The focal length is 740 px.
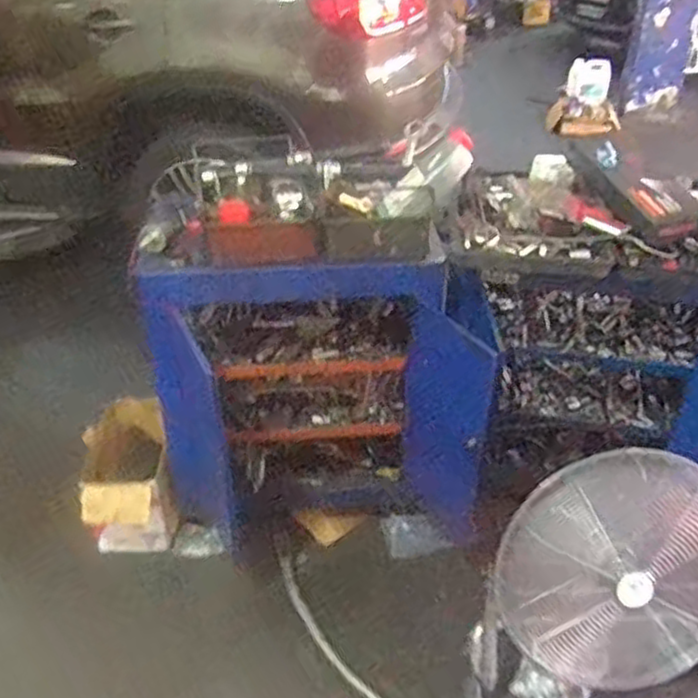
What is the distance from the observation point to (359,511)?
2.025m

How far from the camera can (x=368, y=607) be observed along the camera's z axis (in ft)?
6.312

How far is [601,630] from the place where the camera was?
63.01 inches

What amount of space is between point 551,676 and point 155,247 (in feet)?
4.162

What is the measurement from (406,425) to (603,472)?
21.81 inches

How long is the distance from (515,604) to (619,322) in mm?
716

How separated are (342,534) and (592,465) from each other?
742 mm

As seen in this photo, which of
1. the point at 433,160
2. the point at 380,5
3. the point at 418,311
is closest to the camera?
the point at 433,160

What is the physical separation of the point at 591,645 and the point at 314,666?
0.613m

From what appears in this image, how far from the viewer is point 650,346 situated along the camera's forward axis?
72.00 inches

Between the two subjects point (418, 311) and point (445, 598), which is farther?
point (445, 598)

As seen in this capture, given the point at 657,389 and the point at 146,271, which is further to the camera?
the point at 657,389

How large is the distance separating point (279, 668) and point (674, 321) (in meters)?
1.227

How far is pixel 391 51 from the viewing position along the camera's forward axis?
2.731 metres

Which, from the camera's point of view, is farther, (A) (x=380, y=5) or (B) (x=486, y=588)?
(A) (x=380, y=5)

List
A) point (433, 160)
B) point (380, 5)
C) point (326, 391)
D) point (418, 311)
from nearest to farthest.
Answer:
point (433, 160)
point (418, 311)
point (326, 391)
point (380, 5)

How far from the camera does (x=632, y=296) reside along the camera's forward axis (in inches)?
67.15

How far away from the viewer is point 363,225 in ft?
5.335

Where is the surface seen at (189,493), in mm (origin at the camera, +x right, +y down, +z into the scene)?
(-414, 375, 1924)

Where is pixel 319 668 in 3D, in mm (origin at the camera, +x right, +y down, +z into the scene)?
(-66, 720, 1669)

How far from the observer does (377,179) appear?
1694 millimetres

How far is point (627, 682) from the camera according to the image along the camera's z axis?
5.235 feet

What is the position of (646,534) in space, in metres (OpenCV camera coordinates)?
(0.625, 0.390, 1.557)
